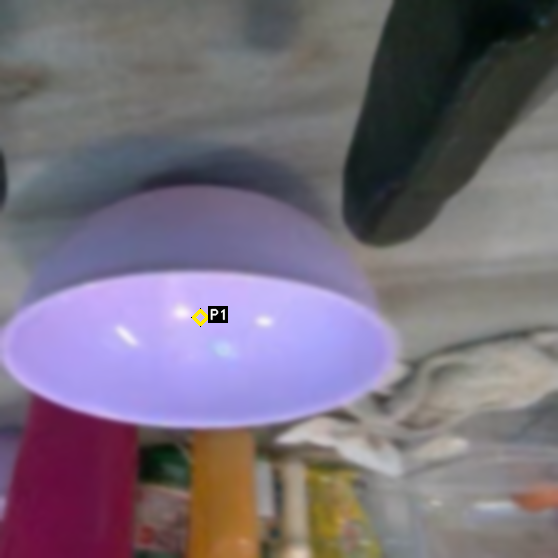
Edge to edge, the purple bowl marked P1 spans 10.5 centimeters.
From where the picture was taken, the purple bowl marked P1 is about 23.9 centimeters away.
